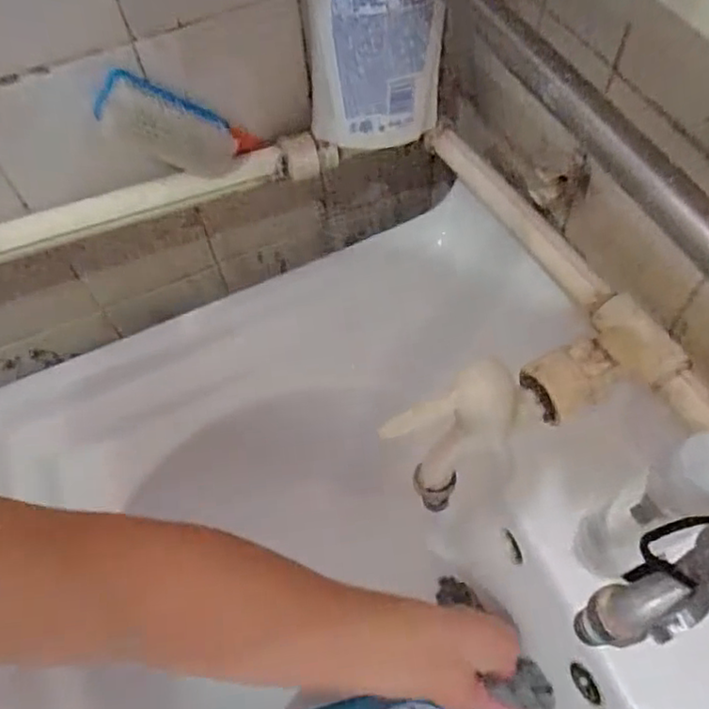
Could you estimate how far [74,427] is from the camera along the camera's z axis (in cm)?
48.1

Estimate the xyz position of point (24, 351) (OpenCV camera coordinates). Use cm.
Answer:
(-29.2, -0.3, 56.1)

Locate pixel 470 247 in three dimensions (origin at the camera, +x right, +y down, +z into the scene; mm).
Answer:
(92, -85, 504)

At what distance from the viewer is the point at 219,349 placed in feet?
1.637

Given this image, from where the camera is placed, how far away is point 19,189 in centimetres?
42.6

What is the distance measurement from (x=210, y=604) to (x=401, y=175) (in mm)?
420

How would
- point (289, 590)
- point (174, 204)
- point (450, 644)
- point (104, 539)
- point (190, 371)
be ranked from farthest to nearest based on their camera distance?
1. point (190, 371)
2. point (174, 204)
3. point (450, 644)
4. point (289, 590)
5. point (104, 539)

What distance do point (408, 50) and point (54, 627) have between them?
1.250 ft

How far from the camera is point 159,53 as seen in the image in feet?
1.335

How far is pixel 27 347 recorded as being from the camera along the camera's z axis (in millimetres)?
559

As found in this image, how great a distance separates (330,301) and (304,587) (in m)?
0.226

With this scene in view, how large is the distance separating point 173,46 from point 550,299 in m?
0.319

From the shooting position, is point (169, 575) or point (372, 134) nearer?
point (169, 575)

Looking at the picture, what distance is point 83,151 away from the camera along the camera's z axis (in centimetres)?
41.5

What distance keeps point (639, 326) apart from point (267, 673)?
286 millimetres

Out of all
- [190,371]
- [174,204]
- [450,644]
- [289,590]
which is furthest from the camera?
[190,371]

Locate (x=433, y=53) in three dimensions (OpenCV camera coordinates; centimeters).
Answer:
(5.1, -19.6, 41.3)

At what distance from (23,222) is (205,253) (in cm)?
16.4

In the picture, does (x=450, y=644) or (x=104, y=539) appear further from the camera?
(x=450, y=644)

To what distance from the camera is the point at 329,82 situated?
421 mm

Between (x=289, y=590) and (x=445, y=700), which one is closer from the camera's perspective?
(x=289, y=590)

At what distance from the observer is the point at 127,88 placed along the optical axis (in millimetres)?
384

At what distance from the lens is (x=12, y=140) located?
399 mm
